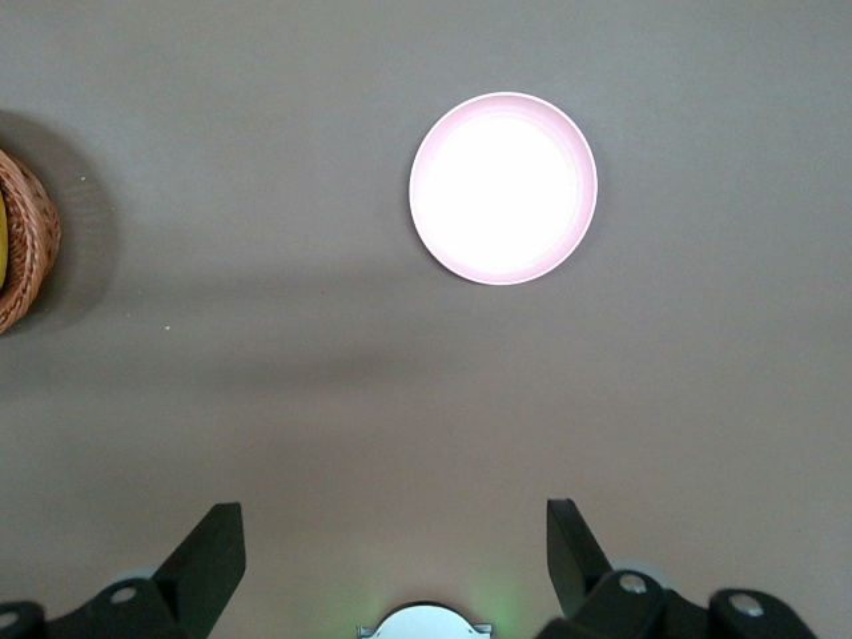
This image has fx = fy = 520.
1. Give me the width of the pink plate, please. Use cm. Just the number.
19.6
